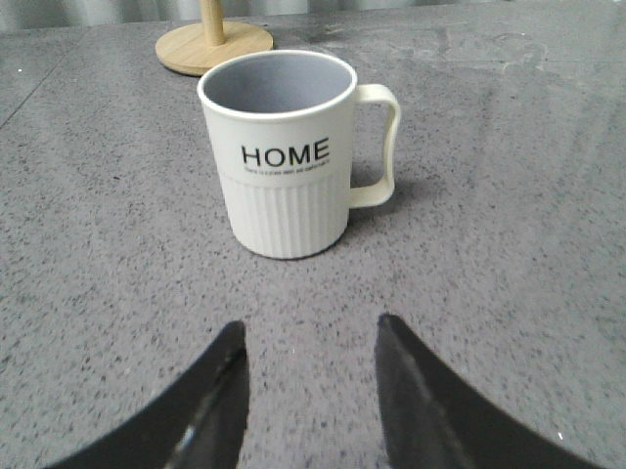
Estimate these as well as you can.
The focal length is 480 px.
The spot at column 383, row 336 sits 10.6 centimeters from the camera.
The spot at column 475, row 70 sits 48.3 centimeters from the camera.
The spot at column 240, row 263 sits 28.9 centimeters from the camera.
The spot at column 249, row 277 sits 27.8 centimeters from the camera.
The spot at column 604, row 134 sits 38.4 centimeters from the camera.
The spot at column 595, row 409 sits 21.2 centimeters from the camera.
